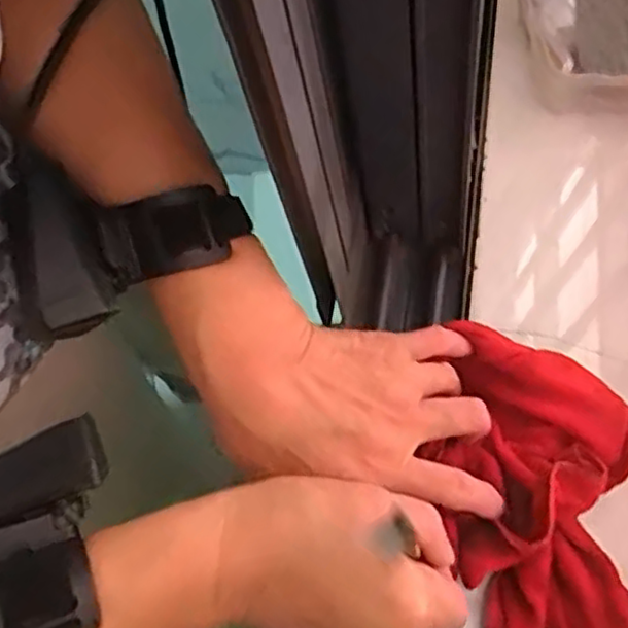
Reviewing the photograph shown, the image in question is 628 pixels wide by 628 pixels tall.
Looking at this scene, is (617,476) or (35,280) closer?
(35,280)

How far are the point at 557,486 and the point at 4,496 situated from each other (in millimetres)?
259

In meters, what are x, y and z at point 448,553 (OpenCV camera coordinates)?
(0.066, 0.113, 0.348)

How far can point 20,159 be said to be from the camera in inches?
12.55

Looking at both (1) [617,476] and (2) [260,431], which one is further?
(1) [617,476]

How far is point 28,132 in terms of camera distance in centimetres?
32.2

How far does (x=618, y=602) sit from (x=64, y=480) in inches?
11.28

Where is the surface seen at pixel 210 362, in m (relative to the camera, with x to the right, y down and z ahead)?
(-0.044, 0.020, 0.328)

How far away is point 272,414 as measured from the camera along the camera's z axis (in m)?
0.333

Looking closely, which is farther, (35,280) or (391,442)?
(391,442)

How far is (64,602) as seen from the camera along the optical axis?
0.284 meters

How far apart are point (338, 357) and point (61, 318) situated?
0.124 meters

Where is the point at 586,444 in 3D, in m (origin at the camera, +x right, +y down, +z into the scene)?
(0.155, 0.074, 0.391)

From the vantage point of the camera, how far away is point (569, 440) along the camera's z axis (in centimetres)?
39.1

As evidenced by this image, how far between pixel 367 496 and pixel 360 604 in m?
0.046

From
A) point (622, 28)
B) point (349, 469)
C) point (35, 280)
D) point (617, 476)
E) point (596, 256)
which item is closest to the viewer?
point (35, 280)

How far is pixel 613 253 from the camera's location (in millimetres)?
805

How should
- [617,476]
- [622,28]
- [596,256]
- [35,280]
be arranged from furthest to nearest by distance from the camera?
[596,256]
[622,28]
[617,476]
[35,280]

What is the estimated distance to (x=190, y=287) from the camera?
32.5 centimetres

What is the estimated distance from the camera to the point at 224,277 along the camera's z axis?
1.074ft

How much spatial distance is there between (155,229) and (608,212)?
2.086 feet

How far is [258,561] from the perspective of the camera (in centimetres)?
30.1

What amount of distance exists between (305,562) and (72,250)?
162mm
